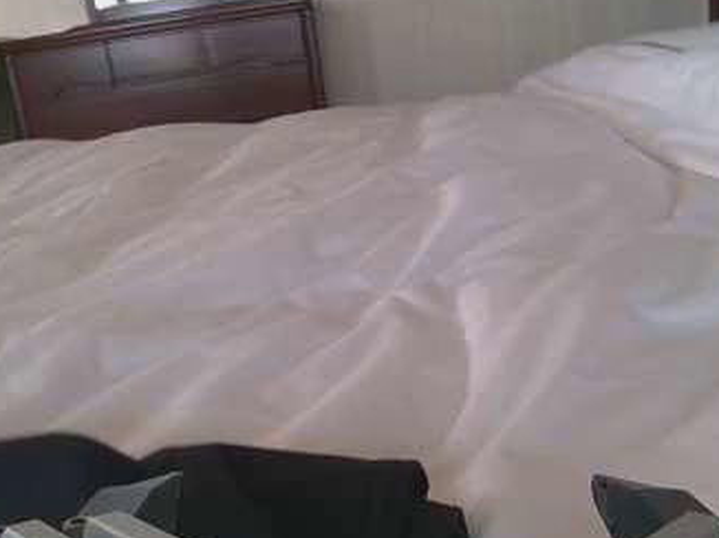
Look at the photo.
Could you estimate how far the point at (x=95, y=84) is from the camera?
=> About 3.176 m.
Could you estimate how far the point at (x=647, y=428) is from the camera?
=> About 0.348 m.
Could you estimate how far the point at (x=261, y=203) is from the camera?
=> About 0.850 m.
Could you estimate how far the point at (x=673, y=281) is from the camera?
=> About 0.478 m.
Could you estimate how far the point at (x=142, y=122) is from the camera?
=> About 3.205 m.
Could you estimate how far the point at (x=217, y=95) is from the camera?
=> About 3.181 m.
